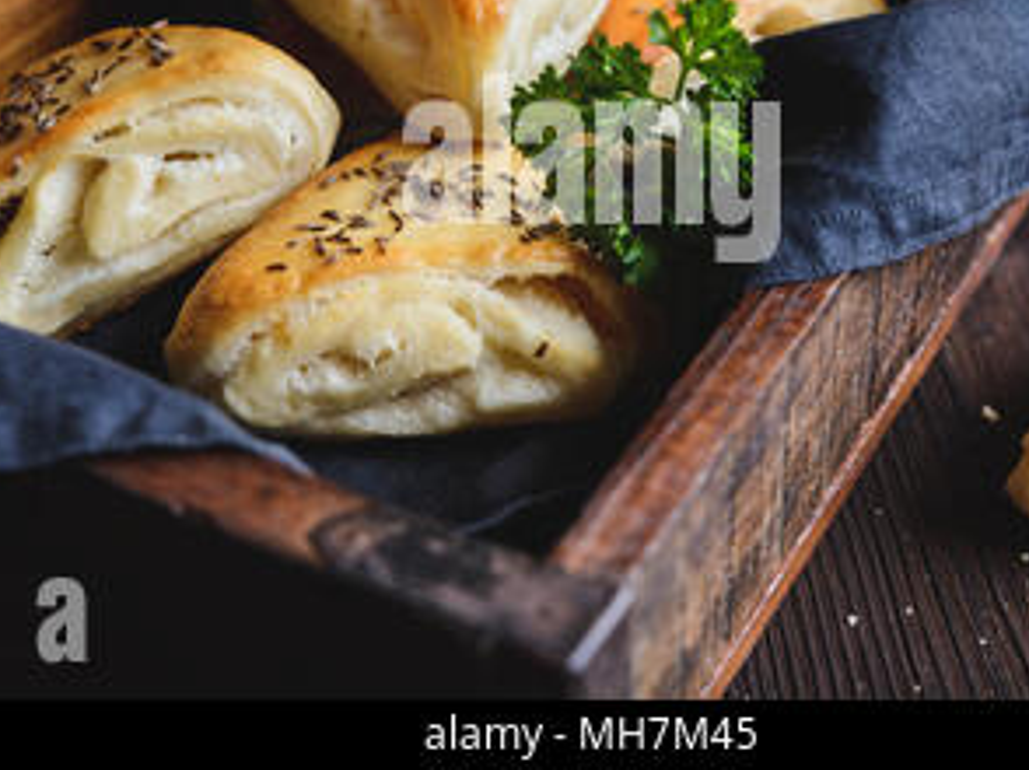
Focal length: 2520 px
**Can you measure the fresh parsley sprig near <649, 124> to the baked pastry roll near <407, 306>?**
6.0 cm

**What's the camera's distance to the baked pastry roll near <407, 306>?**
47.2 cm

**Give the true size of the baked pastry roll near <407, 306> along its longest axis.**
8.6 cm

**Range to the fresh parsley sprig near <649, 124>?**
49.0 cm

